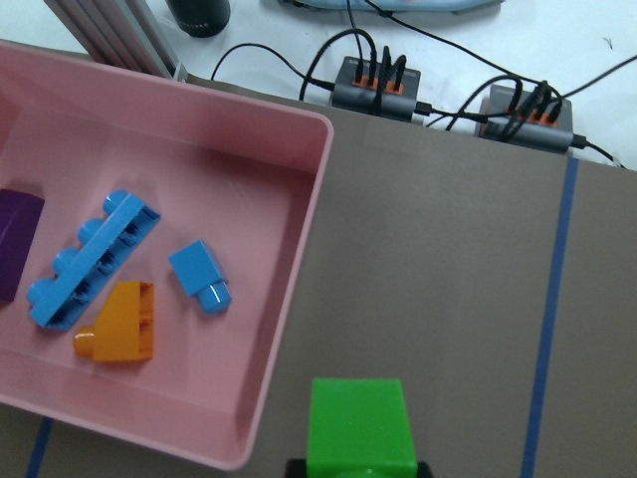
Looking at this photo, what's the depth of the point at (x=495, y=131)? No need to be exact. Roughly 51 centimetres.
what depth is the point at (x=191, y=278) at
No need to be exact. Its depth is about 38 centimetres.
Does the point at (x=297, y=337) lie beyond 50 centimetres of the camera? nope
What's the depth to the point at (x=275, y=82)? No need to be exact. The point at (x=275, y=82) sits about 57 centimetres away.
